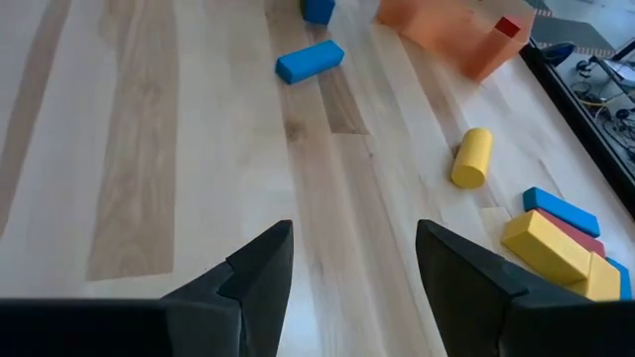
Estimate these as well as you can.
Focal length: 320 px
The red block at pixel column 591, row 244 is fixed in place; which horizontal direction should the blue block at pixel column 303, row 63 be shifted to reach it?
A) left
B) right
B
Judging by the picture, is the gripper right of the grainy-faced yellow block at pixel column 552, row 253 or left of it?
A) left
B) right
A
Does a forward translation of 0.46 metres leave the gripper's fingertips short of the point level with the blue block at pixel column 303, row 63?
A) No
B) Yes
A
